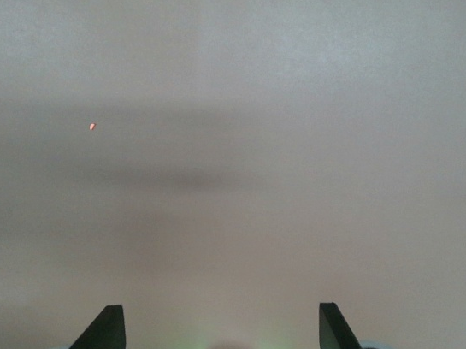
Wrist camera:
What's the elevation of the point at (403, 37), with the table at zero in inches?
0.0 inches
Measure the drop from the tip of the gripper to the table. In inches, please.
17.1 inches
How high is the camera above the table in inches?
22.4 inches
